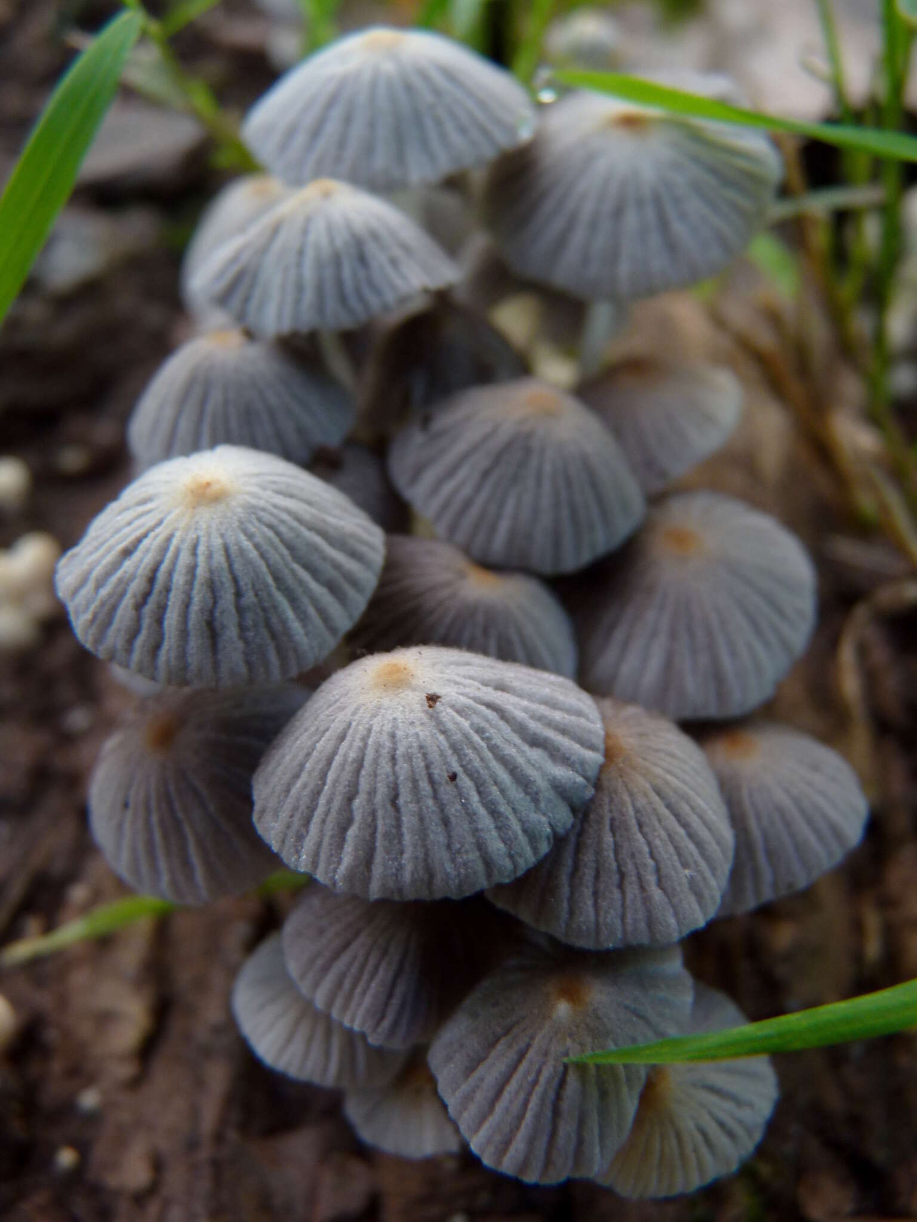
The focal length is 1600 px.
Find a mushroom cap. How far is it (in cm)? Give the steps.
Location: (428, 775)
Edges: (255, 814), (602, 736)
Apparent span = sqrt((602 - 255)^2 + (814 - 736)^2) = 356 px
True span ≈ 1.2 cm
Distance = focal length * true span / apparent span = 1600 * 1.2 / 356 = 5.4 cm
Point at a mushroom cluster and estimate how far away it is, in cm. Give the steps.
Location: (459, 619)
Edges: (399, 37), (519, 1175)
Apparent span = sqrt((519 - 399)^2 + (1175 - 37)^2) = 1144 px
True span ≈ 4.6 cm
Distance = focal length * true span / apparent span = 1600 * 4.6 / 1144 = 6.4 cm
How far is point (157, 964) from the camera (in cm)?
7.5
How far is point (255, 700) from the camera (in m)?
0.063
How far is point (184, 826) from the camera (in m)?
0.062
